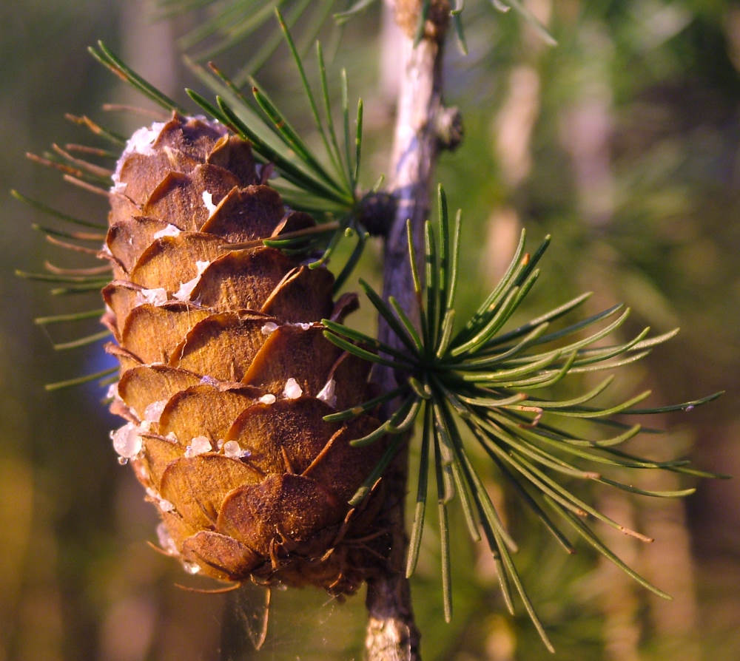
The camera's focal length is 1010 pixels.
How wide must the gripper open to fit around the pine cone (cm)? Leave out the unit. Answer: 1.7
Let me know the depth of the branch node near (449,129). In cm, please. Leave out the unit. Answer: 8.3
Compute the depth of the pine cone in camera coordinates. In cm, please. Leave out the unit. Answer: 6.7
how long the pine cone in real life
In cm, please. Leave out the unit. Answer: 3.2
